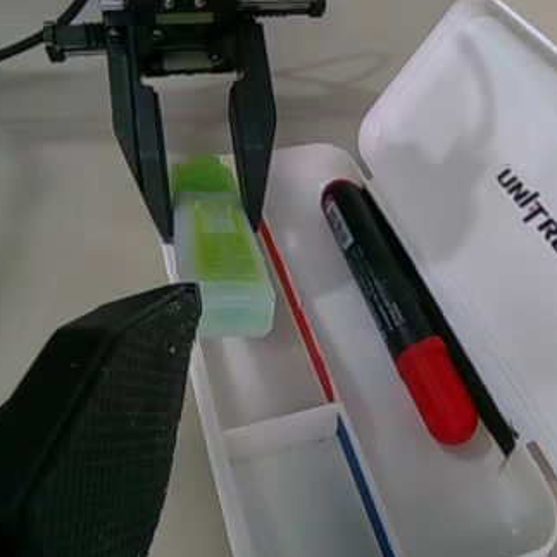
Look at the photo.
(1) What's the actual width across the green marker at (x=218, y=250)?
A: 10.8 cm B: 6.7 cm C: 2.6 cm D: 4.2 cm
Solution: C: 2.6 cm
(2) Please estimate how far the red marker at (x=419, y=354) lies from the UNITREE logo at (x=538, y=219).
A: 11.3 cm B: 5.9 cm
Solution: B: 5.9 cm
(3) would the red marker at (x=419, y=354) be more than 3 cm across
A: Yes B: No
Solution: B: No
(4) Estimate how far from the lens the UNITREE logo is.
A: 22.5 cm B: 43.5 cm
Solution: A: 22.5 cm
